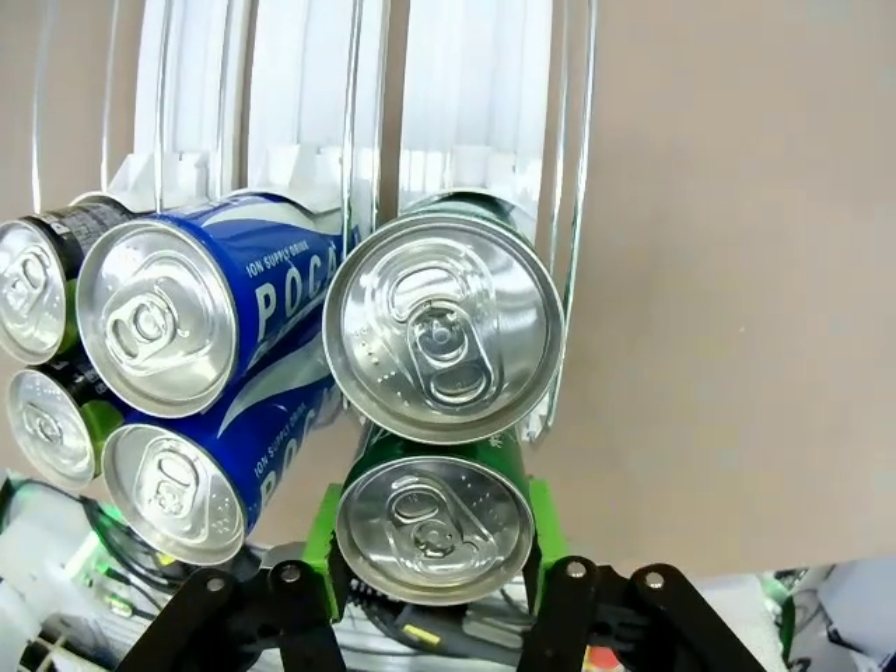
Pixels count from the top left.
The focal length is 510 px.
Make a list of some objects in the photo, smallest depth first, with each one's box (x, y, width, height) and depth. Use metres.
- blue drink can: [76, 193, 266, 226]; 0.108 m
- blue drink can: [102, 311, 240, 255]; 0.124 m

